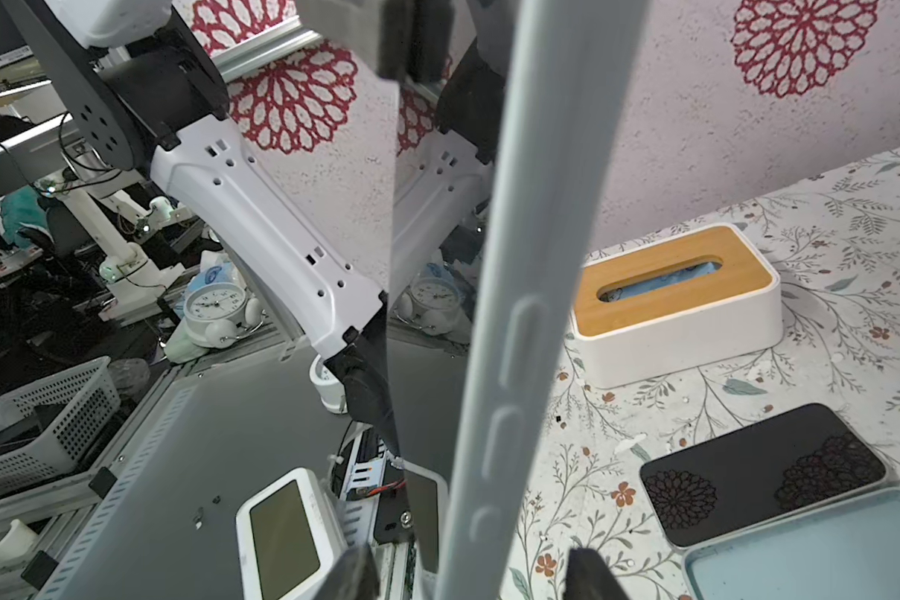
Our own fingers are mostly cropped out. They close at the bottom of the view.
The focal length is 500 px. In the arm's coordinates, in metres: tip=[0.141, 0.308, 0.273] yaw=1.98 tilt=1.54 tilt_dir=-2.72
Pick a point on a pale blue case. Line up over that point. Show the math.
Pale blue case: pixel (811, 587)
Going straight down, the gripper lands: below the image
Offset right in the image ≈ 0.124 m
Offset up in the image ≈ 0.127 m
Image right, in the arm's axes = (cos(yaw), sin(yaw)) = (cos(1.98), sin(1.98)) = (-0.398, 0.917)
Image up, in the arm's axes = (-sin(yaw), cos(yaw)) = (-0.917, -0.398)
Move = offset right × image right + offset up × image up = 0.124 × (-0.398, 0.917) + 0.127 × (-0.917, -0.398) = (-0.166, 0.063) m
New position = tip + move = (0.141, 0.308) + (-0.166, 0.063) = (-0.025, 0.371) m
Distance to move = √((-0.166)² + 0.063²) = 0.178 m
Already lined up (within 0.02 m)? 0.178 ≥ 0.02, so no
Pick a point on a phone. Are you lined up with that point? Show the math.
Phone: pixel (791, 460)
Going straight down, the gripper lands: below the image
Offset right in the image ≈ 0.153 m
Offset up in the image ≈ 0.203 m
Image right, in the arm's axes = (cos(yaw), sin(yaw)) = (cos(1.98), sin(1.98)) = (-0.398, 0.917)
Image up, in the arm's axes = (-sin(yaw), cos(yaw)) = (-0.917, -0.398)
Move = offset right × image right + offset up × image up = 0.153 × (-0.398, 0.917) + 0.203 × (-0.917, -0.398) = (-0.247, 0.060) m
New position = tip + move = (0.141, 0.308) + (-0.247, 0.060) = (-0.106, 0.368) m
Distance to move = √((-0.247)² + 0.060²) = 0.254 m
Lined up (within 0.02 m)? 0.254 ≥ 0.02, so no
